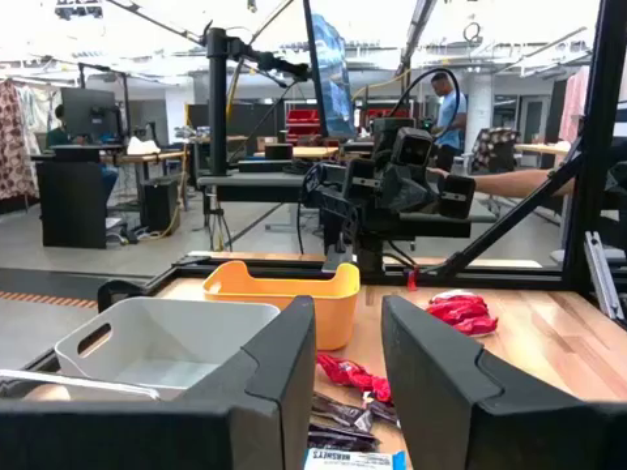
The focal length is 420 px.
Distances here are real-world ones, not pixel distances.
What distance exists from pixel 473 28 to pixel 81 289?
4.362 m

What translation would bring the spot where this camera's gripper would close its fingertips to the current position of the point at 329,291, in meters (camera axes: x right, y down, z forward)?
(0.015, 0.066, 0.529)

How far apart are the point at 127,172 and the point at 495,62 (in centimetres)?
411.1

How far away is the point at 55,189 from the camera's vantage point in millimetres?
3931

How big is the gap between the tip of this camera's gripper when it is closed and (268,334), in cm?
3.5

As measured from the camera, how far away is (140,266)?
138.30 inches

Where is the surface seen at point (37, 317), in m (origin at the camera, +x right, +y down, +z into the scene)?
(-1.719, 0.516, 2.593)

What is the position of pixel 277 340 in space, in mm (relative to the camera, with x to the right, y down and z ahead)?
(-7, 19, 78)

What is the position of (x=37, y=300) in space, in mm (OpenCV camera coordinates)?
(-1878, 449, 2835)

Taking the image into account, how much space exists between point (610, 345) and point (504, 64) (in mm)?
4582

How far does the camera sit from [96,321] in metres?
0.451

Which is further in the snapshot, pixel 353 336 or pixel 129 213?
pixel 129 213

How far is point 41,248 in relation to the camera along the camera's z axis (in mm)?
4035

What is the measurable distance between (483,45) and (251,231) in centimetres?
307.1

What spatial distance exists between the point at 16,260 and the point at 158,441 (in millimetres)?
4469

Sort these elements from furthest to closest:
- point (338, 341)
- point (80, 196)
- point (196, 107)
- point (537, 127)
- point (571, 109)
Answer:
point (196, 107) > point (537, 127) > point (80, 196) > point (571, 109) > point (338, 341)

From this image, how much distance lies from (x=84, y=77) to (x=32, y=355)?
153.80 inches

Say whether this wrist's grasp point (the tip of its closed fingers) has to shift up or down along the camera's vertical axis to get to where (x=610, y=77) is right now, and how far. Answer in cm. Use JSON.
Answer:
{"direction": "up", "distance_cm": 25.9}

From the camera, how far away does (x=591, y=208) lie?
69.1cm

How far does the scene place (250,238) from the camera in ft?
13.122

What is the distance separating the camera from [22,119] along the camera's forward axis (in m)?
5.177

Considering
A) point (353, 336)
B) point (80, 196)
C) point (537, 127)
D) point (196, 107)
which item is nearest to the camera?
point (353, 336)

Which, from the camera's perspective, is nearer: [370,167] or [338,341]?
[338,341]

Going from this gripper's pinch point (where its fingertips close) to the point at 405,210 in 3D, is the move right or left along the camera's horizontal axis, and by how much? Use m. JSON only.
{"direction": "right", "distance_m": 0.120}

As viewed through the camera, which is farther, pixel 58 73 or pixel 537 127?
pixel 58 73

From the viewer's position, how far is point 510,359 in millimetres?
512

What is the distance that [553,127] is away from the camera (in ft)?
12.699
